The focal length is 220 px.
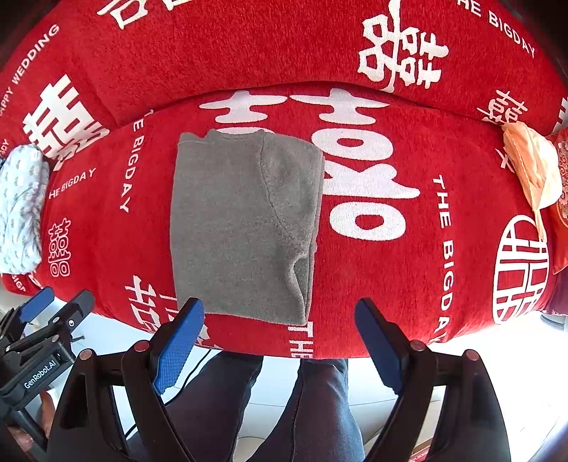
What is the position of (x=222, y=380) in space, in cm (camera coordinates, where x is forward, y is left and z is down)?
(36.8, 11.3, 28.0)

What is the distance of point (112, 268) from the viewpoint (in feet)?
1.22

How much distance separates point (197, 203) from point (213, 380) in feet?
1.11

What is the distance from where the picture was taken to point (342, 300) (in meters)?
0.30

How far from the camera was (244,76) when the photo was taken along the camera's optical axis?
0.31 meters

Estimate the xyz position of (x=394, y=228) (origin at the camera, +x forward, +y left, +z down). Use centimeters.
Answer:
(29.7, -17.5, -2.1)

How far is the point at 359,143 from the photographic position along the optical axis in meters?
0.32

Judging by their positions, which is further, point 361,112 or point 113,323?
point 113,323

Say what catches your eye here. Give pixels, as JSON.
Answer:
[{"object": "orange cloth", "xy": [533, 171]}]

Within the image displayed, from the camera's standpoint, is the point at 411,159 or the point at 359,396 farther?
the point at 359,396

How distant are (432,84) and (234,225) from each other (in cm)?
45.0

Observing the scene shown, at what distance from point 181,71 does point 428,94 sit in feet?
1.55

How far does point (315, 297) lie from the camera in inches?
12.11

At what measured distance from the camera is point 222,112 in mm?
363

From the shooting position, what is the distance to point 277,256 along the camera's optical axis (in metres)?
0.27

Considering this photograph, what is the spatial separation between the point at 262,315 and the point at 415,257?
24.6 centimetres

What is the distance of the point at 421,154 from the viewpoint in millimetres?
310

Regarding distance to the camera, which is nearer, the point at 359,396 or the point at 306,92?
the point at 306,92
